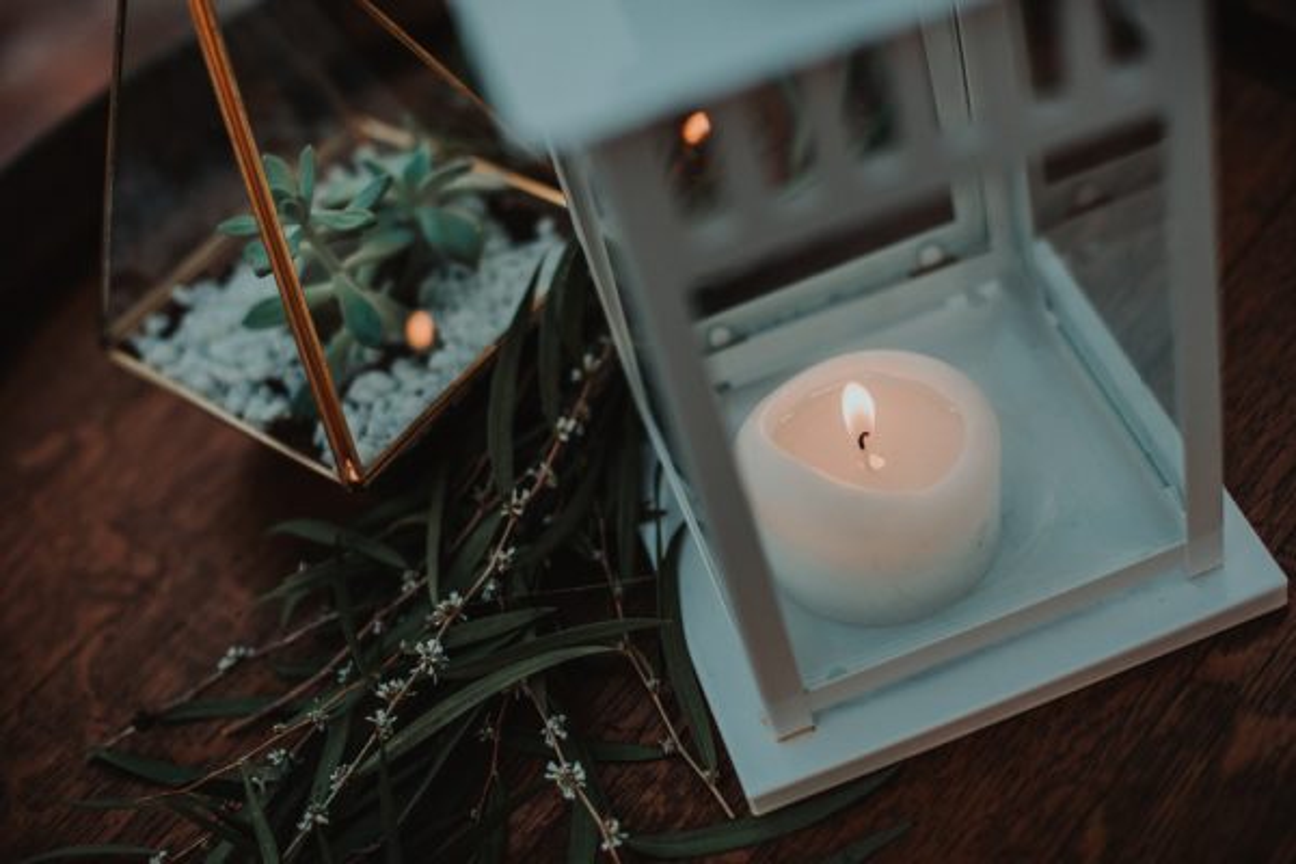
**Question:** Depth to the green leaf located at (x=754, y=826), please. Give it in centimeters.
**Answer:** 62.2 cm

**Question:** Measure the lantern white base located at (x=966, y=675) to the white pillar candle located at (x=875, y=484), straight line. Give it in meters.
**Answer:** 0.055 m

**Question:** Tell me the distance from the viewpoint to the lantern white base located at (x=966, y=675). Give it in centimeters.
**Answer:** 62.4 cm

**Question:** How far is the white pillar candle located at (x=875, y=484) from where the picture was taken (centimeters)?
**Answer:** 62.3 cm

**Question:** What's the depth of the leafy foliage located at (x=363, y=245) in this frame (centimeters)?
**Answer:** 70.1 cm

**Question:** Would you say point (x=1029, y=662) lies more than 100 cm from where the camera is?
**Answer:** No

